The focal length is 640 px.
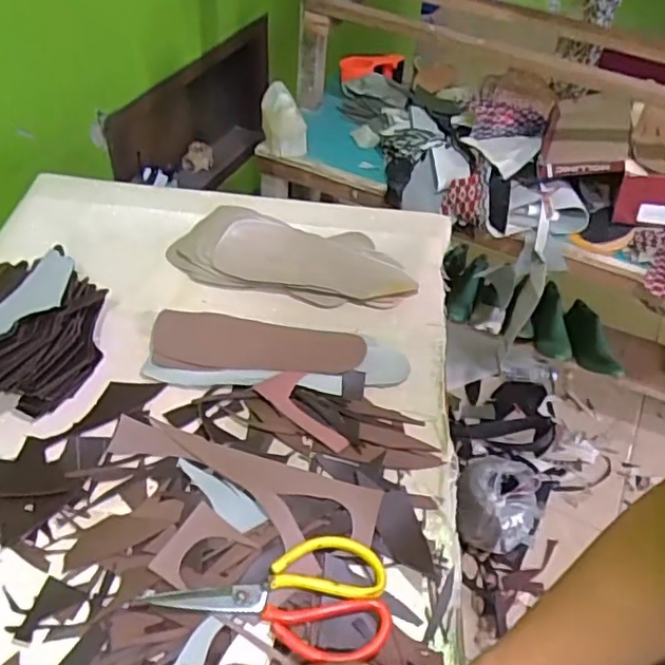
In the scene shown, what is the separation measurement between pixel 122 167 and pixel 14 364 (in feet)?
3.123

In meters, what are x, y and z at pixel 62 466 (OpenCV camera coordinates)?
(-0.268, 0.132, 0.636)

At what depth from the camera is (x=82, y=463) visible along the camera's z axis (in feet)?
2.100

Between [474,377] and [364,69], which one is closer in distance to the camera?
[364,69]

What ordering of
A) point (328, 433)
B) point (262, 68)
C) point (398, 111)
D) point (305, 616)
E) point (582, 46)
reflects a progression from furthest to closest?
point (262, 68), point (398, 111), point (582, 46), point (328, 433), point (305, 616)

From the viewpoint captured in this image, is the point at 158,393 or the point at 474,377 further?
the point at 474,377

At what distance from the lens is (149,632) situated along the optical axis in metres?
0.539

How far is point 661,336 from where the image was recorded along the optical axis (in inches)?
59.74

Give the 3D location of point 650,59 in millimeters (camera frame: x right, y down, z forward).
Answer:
(550, -472, 1108)

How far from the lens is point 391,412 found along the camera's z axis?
716mm

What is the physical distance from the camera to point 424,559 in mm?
602

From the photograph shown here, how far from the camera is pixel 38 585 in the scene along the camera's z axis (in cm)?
55.9

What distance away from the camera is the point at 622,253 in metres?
1.088

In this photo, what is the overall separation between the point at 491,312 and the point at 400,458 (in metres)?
0.838

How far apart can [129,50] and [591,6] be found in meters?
1.078

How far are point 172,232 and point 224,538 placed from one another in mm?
464

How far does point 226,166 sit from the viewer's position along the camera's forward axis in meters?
1.728

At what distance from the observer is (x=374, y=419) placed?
0.704 meters

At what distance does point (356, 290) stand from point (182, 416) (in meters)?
0.276

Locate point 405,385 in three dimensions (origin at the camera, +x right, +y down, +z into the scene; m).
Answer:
(0.085, 0.062, 0.740)

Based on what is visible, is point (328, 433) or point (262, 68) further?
point (262, 68)

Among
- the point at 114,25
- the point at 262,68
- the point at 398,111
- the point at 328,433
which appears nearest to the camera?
the point at 328,433

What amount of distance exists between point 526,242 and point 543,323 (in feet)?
1.199
